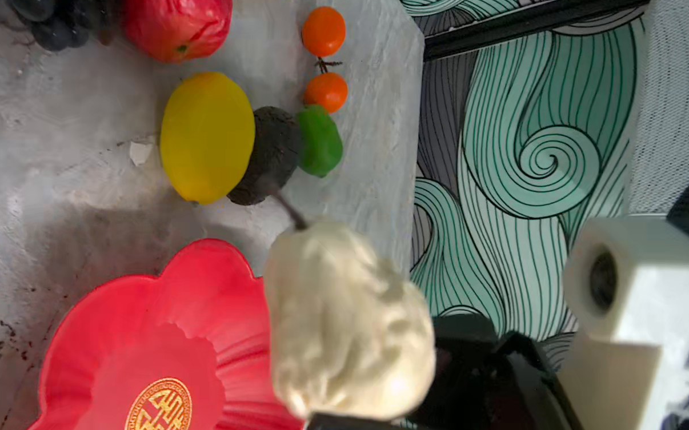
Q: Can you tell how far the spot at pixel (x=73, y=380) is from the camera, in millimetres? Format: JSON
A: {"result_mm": 182}
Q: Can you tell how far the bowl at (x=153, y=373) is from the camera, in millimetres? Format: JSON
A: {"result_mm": 248}
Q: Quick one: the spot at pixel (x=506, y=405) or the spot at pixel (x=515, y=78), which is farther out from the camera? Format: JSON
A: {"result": "spot at pixel (x=515, y=78)"}
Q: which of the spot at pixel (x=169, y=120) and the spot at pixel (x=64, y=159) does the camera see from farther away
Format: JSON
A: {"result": "spot at pixel (x=169, y=120)"}
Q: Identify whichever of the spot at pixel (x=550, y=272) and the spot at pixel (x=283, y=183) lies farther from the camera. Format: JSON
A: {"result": "spot at pixel (x=550, y=272)"}
